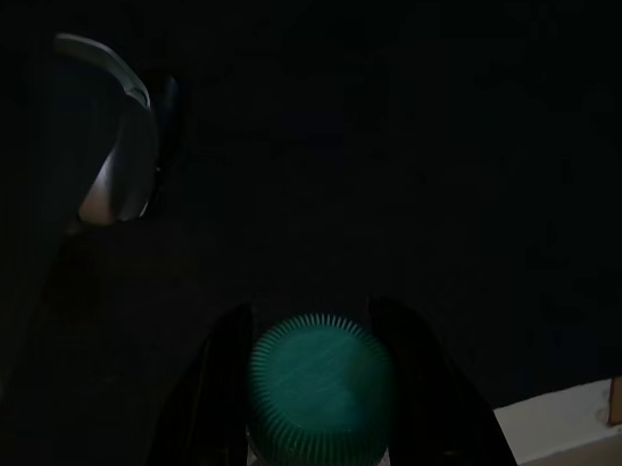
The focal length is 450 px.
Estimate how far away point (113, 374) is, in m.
0.596
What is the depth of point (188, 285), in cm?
58.1
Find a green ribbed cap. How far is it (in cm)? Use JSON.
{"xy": [320, 377], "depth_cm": 8.0}
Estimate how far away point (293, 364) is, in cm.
8.2
